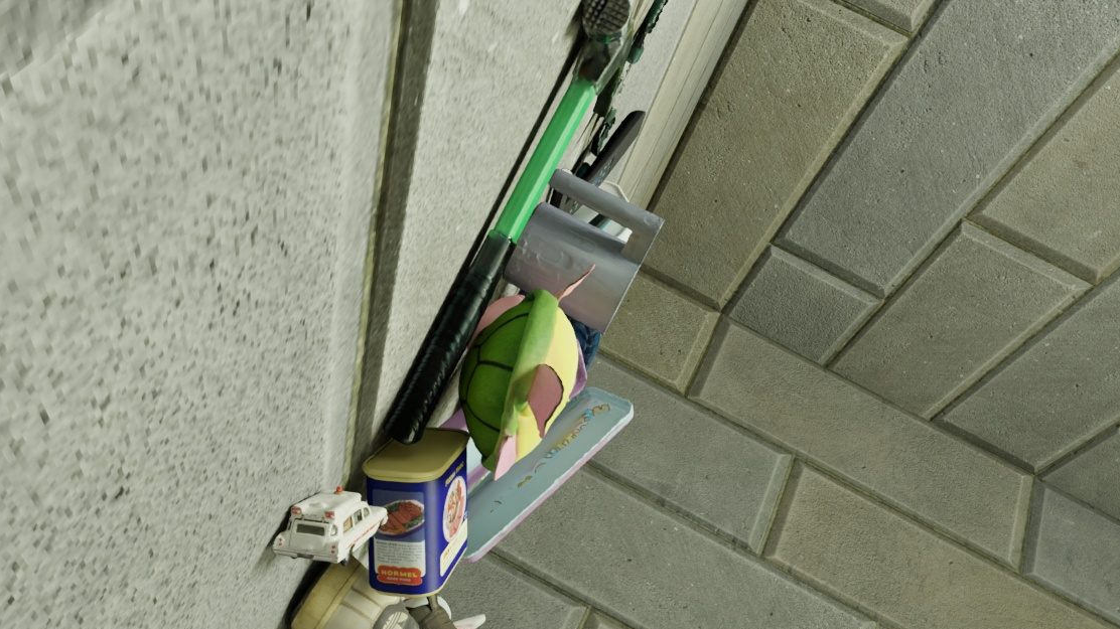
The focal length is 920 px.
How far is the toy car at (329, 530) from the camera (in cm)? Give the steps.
Opposite edges: (287, 518), (387, 518)
Actual span ≈ 6.0 cm
Span in the image = 387 − 287 = 100 px
Distance from the camera = focal length × actual span / span in the image = 920 × 6.0 / 100 = 55.2 cm
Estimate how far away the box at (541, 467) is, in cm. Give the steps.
Opposite edges: (463, 559), (632, 405)
Actual span ≈ 20.1 cm
Span in the image = √((632 − 463)² + (559 − 405)²) = 229 px
Distance from the camera = focal length × actual span / span in the image = 920 × 20.1 / 229 = 80.8 cm
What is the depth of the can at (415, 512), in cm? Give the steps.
Opposite edges: (427, 428), (425, 595)
Actual span ≈ 12.2 cm
Span in the image = √((427 − 425)² + (595 − 428)²) = 167 px
Distance from the camera = focal length × actual span / span in the image = 920 × 12.2 / 167 = 67.2 cm
